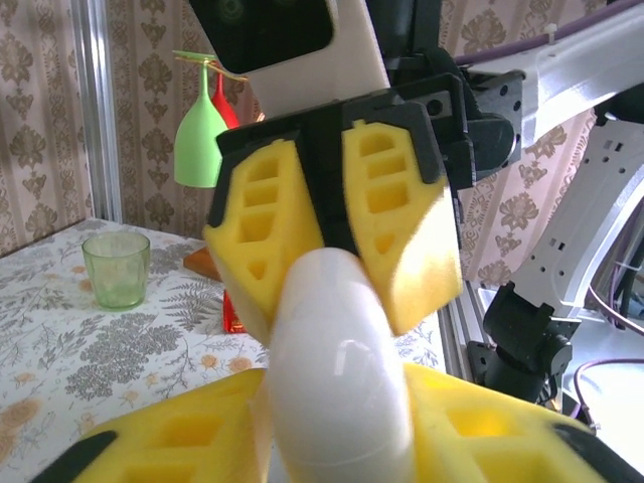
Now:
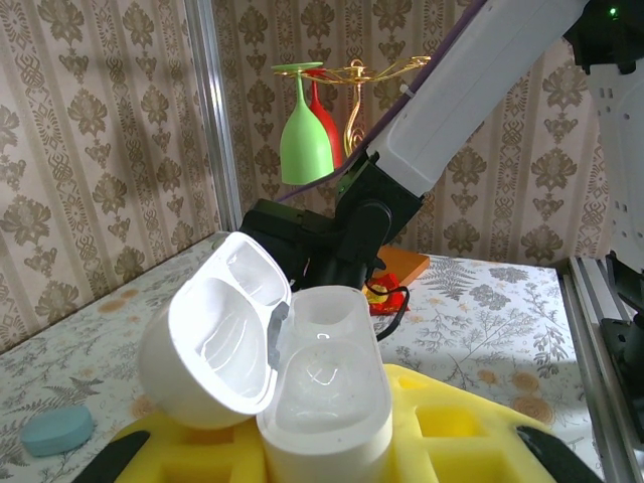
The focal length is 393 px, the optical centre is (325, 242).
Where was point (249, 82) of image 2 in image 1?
[142, 53]
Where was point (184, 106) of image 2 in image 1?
[55, 66]
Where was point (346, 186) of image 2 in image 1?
moved
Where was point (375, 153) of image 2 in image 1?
moved
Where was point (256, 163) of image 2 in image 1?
[143, 146]
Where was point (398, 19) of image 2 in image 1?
hidden
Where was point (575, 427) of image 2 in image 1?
hidden
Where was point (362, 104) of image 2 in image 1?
hidden
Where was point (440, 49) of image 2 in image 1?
moved
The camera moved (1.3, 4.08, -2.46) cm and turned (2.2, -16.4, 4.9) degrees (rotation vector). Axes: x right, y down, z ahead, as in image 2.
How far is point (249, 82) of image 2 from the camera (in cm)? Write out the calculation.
In image 1: (142, 53)
Lens distortion: small
With the camera's turn undone = (142, 53) rotated by (-2.2, 16.4, -4.9) degrees = (255, 97)
Disparity in y = 97 - 82 = 15 px
Pixels from centre = 97 - 242 = -145 px
Depth = (focal length * move down - pixels from centre * move ahead) / disparity = (393 * 4.08 - (-145) * (-2.46)) / 15 = (1603.44 - 356.7) / 15 = 1246.74 / 15 = 83.1 cm
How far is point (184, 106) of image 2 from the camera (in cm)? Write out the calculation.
In image 1: (55, 66)
Lens distortion: small
With the camera's turn undone = (55, 66) rotated by (-2.2, 16.4, -4.9) degrees = (188, 122)
Disparity in y = 122 - 106 = 16 px
Pixels from centre = 122 - 242 = -120 px
Depth = (focal length * move down - pixels from centre * move ahead) / disparity = (393 * 4.08 - (-120) * (-2.46)) / 16 = (1603.44 - 295.2) / 16 = 1308.24 / 16 = 81.8 cm
